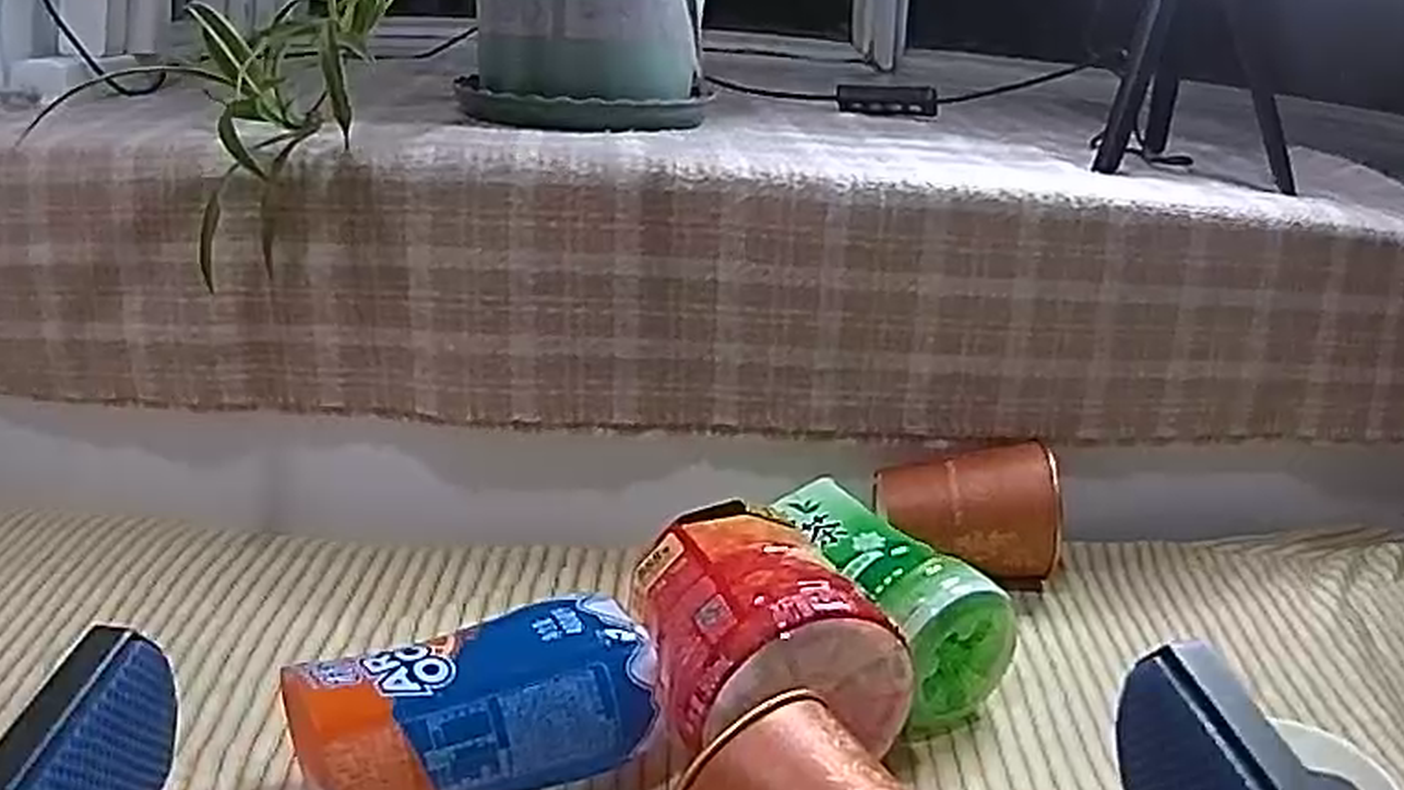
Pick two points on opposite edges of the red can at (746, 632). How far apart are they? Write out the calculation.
Real size ≈ 8.9 cm
Endpoints: (650, 632), (899, 632)
Size in the image = 899 − 650 = 249 px
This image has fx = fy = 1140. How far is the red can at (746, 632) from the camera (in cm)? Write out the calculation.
Depth = focal length × real size ÷ size in the image = 1140 × 8.9 ÷ 249 = 40.7 cm
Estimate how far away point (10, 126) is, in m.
0.551
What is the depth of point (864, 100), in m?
0.754
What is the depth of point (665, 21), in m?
0.611
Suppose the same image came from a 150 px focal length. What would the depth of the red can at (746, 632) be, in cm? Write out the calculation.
Depth = focal length × real size ÷ size in the image = 150 × 8.9 ÷ 249 = 5.4 cm
